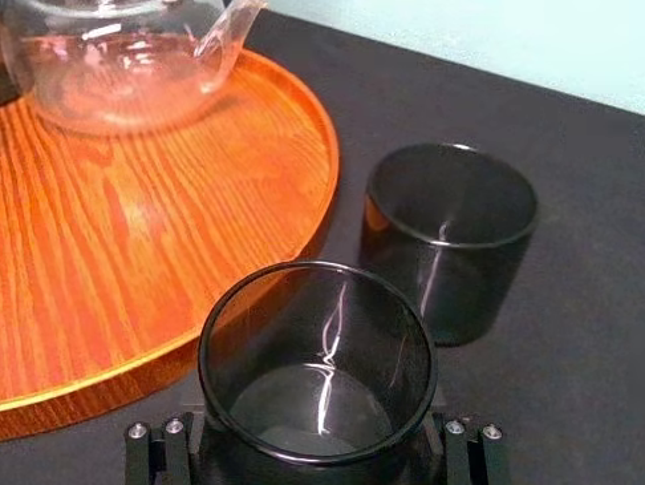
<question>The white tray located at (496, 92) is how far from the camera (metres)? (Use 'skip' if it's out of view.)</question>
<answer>skip</answer>
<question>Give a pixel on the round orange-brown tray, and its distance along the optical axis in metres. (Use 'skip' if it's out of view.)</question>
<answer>(65, 286), 0.234 meters</answer>
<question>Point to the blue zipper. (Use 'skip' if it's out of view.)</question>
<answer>skip</answer>
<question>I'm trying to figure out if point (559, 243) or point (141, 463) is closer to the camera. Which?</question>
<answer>point (141, 463)</answer>
